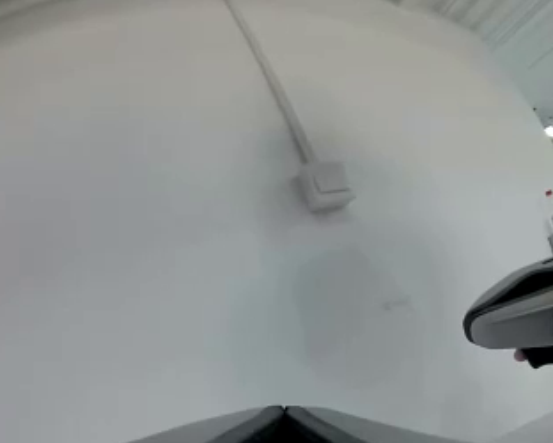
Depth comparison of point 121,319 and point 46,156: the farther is point 46,156.
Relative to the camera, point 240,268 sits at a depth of 43.3 centimeters.
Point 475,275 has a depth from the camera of 58.3 centimeters.
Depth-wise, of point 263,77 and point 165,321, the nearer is point 165,321.
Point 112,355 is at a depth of 33.0 centimeters.
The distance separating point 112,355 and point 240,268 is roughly 24.2 centimeters.
